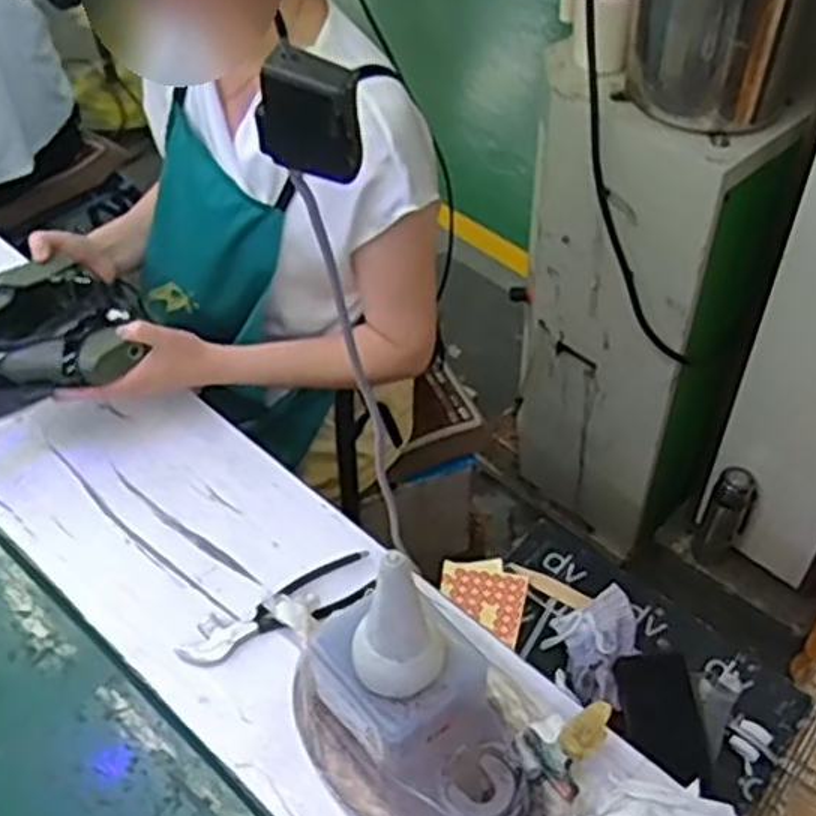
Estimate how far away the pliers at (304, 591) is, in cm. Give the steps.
Opposite edges: (182, 660), (375, 563)
Real size across the view: about 20.2 cm
Size in the image = sqrt((375 - 182)^2 + (660 - 563)^2) = 216 px
Focal length: about 910 px
Depth = focal length * real size / size in the image = 910 * 20.2 / 216 = 85.1 cm
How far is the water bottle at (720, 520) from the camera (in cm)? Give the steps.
Opposite edges: (744, 468), (706, 562)
Real size across the view: about 18.8 cm
Size in the image = sqrt((744 - 706)^2 + (562 - 468)^2) = 101 px
Depth = focal length * real size / size in the image = 910 * 18.8 / 101 = 169.4 cm
